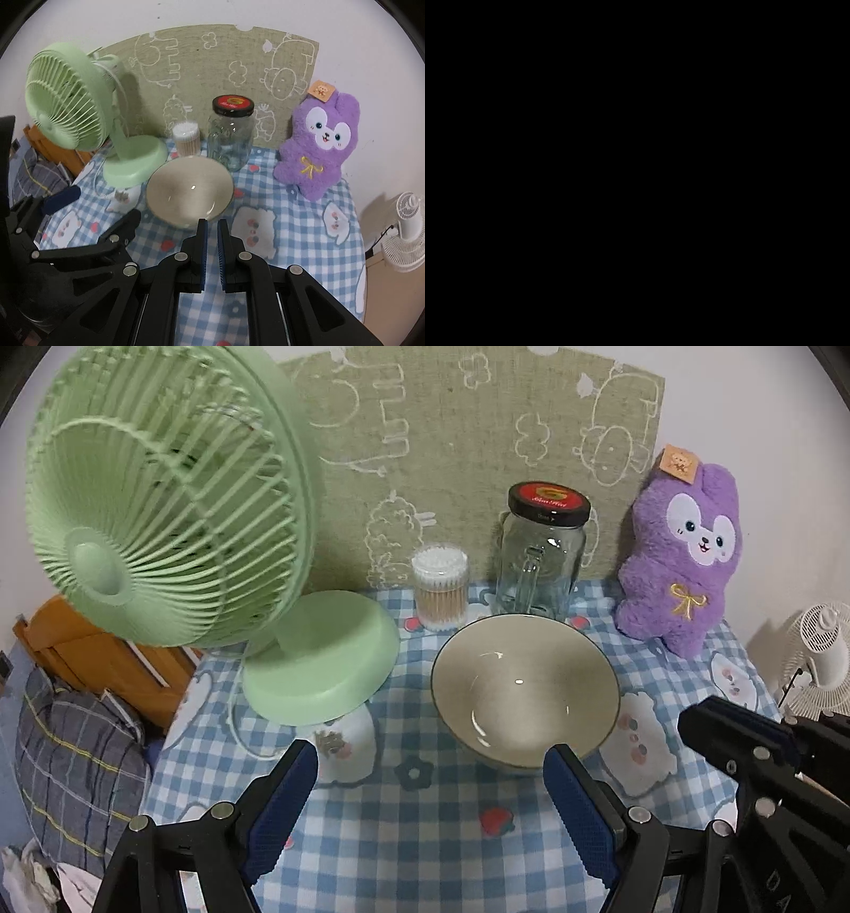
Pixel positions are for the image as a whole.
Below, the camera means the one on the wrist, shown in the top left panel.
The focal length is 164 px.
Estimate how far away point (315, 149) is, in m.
0.229
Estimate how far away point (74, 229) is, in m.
0.246
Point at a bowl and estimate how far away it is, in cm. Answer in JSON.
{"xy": [189, 191], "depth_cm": 27.1}
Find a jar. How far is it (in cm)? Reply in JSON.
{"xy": [231, 132], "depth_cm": 26.3}
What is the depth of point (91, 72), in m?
0.117
